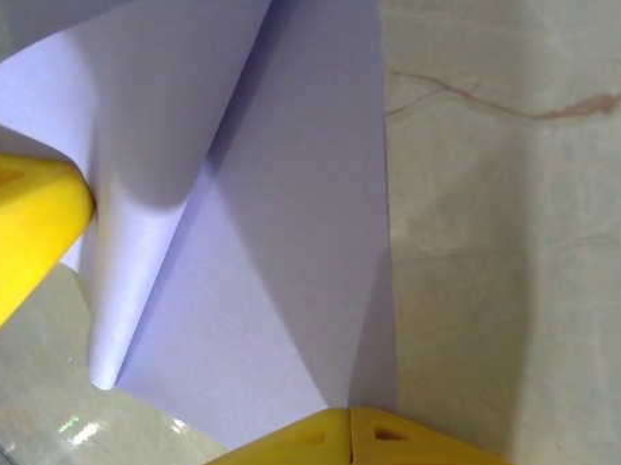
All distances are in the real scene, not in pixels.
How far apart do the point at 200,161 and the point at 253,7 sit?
30mm

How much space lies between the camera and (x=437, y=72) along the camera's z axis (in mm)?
60

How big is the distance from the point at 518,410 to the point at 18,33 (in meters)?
0.13

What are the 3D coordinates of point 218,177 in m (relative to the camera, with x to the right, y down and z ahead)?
(-0.016, -0.009, 0.093)

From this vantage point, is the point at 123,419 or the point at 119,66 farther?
the point at 123,419

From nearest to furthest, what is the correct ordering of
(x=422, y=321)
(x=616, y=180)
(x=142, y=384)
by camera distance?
(x=616, y=180) → (x=422, y=321) → (x=142, y=384)

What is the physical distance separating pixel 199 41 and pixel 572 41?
4.8 cm

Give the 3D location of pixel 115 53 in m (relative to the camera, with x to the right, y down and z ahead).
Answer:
(-0.030, -0.027, 0.083)

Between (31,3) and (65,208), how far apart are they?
4.5 cm

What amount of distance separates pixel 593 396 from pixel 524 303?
1.4 cm

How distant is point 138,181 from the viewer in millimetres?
95

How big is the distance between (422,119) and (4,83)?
7.0cm

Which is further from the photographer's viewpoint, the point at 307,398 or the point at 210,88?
the point at 307,398

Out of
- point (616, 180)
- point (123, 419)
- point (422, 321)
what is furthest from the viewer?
point (123, 419)

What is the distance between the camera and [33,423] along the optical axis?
0.24 meters

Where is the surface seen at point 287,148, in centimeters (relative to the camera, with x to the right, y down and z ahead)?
(-0.3, -1.3, 8.0)

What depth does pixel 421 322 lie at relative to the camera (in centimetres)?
7.4

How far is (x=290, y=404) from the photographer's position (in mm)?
103

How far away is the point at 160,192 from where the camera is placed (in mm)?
95

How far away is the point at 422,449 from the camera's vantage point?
0.07 meters

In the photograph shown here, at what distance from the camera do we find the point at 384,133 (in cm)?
6.8

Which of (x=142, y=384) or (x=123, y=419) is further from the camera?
(x=123, y=419)

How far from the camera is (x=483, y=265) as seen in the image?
65 mm
